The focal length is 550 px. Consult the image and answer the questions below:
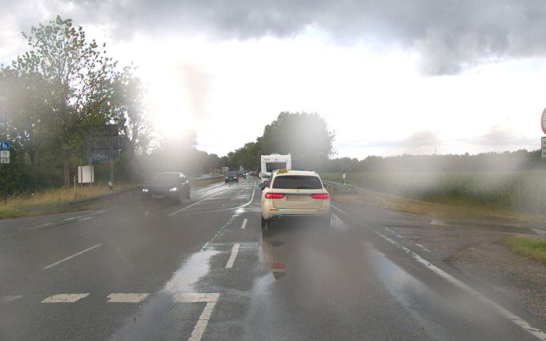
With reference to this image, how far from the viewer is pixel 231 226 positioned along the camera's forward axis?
48.6 ft

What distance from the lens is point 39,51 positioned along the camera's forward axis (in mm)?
38946

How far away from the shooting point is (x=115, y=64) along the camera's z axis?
129 ft

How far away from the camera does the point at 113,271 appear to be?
8.42m

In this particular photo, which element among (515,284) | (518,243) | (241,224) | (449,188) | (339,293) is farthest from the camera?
(449,188)

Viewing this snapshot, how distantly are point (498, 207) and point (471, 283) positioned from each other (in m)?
18.1

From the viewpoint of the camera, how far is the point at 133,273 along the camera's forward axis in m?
8.14

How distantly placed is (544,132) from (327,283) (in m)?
7.04

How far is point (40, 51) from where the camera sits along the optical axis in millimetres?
39059

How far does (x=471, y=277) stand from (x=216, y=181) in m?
67.2

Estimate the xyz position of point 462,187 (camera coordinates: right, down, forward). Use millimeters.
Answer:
(10717, 892, 30979)

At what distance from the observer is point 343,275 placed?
312 inches

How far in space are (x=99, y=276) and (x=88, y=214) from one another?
1368 centimetres

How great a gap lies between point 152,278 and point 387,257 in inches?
156

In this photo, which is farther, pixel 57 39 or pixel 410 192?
pixel 410 192

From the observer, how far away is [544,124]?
38.5 ft

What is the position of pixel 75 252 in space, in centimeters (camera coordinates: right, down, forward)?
(-371, 147, 1048)

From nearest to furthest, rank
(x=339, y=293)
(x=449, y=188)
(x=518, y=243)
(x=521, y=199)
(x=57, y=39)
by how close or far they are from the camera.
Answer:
(x=339, y=293) → (x=518, y=243) → (x=521, y=199) → (x=449, y=188) → (x=57, y=39)

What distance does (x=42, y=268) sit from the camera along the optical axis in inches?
348

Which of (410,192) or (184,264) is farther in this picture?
(410,192)

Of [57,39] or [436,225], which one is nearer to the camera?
[436,225]

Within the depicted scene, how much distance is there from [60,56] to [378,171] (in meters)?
34.4

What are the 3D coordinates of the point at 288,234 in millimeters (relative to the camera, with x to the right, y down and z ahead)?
(386, 1462, 13344)
